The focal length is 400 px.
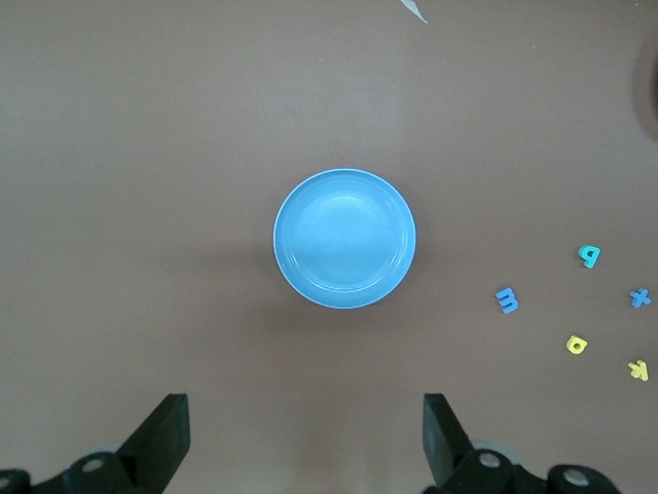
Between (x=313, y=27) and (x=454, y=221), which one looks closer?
(x=313, y=27)

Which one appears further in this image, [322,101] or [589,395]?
[589,395]

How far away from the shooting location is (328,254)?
0.575 metres

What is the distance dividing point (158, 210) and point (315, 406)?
37.9 centimetres

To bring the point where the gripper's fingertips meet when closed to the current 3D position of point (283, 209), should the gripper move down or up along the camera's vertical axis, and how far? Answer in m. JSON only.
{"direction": "up", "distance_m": 0.120}

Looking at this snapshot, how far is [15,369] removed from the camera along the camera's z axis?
2.001 feet

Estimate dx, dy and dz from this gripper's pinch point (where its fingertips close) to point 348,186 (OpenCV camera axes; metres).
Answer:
(0.032, -0.152, 0.392)

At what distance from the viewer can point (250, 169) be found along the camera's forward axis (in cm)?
55.7

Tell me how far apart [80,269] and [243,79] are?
36.2 centimetres

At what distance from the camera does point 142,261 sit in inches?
22.86

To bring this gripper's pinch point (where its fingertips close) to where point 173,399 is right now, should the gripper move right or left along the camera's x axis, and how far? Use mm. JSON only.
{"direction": "left", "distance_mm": 48}

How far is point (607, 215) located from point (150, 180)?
0.656 meters

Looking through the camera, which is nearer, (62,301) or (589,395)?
(62,301)

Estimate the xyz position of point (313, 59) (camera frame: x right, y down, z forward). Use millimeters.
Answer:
(-26, -256, 528)

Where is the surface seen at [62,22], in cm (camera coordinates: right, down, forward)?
(-35.2, -29.9, 51.6)

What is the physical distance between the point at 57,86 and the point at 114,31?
109mm

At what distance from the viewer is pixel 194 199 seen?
56.4 centimetres

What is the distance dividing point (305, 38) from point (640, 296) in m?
0.610

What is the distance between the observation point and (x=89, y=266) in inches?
22.89

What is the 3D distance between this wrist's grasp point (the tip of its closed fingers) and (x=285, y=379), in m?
0.478

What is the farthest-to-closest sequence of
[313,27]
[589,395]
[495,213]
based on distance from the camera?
1. [589,395]
2. [495,213]
3. [313,27]

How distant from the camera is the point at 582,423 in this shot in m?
0.639

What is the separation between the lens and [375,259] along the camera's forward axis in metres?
0.576

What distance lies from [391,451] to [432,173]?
445 millimetres

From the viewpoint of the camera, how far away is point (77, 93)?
1.750 ft

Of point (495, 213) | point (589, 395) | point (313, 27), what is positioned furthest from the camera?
point (589, 395)

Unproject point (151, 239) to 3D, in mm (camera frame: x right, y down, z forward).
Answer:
(-261, -18, 574)
